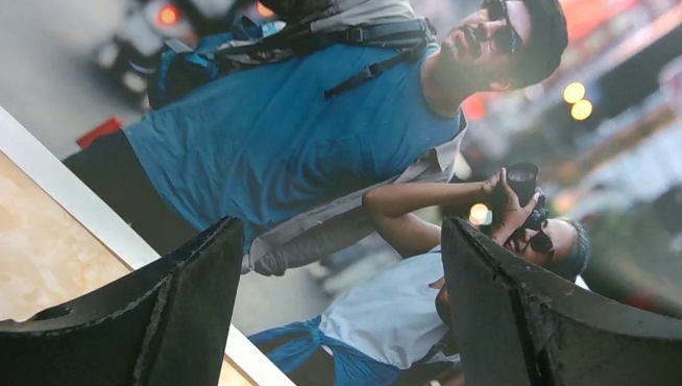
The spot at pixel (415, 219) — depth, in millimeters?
About 215 millimeters from the camera.
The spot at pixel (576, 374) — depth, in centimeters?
6.5 centimeters.
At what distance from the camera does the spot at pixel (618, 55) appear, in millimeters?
The camera is 180 millimeters from the spot at pixel (618, 55).
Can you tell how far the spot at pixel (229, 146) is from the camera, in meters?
0.202 meters.
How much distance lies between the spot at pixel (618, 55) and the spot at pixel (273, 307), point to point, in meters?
Best guess: 0.198 meters.
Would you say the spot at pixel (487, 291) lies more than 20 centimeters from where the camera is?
No.
